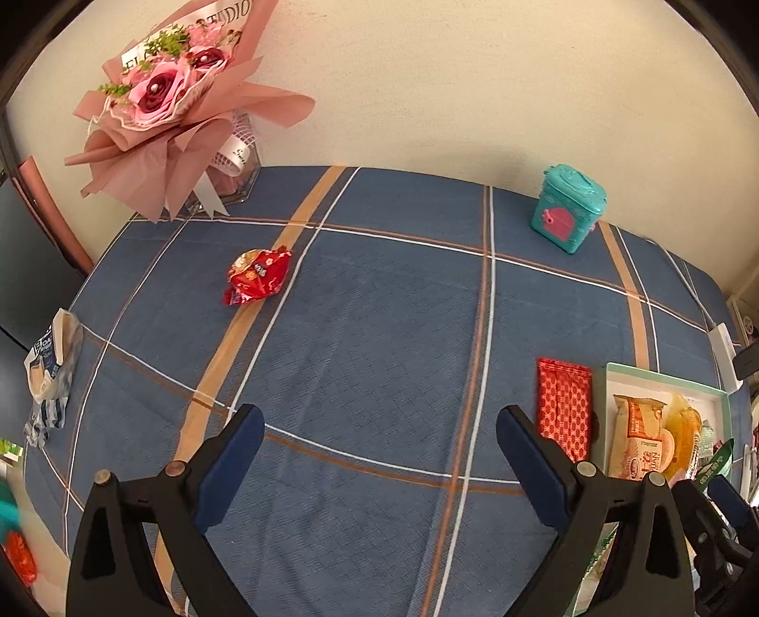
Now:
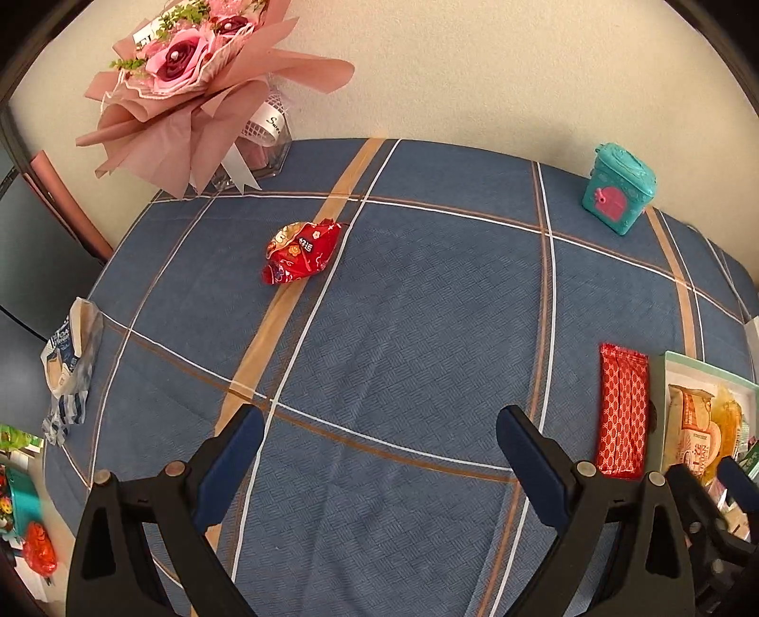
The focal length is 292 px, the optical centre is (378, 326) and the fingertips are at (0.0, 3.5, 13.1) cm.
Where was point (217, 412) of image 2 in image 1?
[182, 418]
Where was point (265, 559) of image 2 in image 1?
[222, 552]
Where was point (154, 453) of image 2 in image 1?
[126, 455]
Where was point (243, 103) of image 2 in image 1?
[212, 136]
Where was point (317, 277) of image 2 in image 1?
[272, 299]
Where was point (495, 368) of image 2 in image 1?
[429, 382]
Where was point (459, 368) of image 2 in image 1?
[394, 382]
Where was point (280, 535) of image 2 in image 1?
[234, 529]
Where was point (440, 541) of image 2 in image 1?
[378, 539]
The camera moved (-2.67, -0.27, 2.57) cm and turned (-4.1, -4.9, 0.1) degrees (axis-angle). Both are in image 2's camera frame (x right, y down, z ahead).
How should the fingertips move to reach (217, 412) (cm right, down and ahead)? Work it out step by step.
Same point in image 1: (182, 418)
Lens distortion: too large to triangulate
Estimated depth ≈ 20.8 cm
Right of the camera ≈ -13.4 cm
Down from the camera ≈ 7.2 cm
Offset = (right, down, depth) - fingertips = (-13.4, 7.2, 20.8) - (0.0, 3.5, 13.1) = (-13.4, 3.7, 7.7) cm
If I closed now, would that point be between the fingertips? no
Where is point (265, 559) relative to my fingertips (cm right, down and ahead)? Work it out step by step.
Same point in image 1: (222, 552)
Lens distortion: too large to triangulate
Estimated depth ≈ 15.4 cm
Right of the camera ≈ -8.4 cm
Down from the camera ≈ 17.5 cm
Offset = (right, down, depth) - fingertips = (-8.4, 17.5, 15.4) - (0.0, 3.5, 13.1) = (-8.4, 14.0, 2.3) cm
If I closed now, would that point be between the fingertips? no
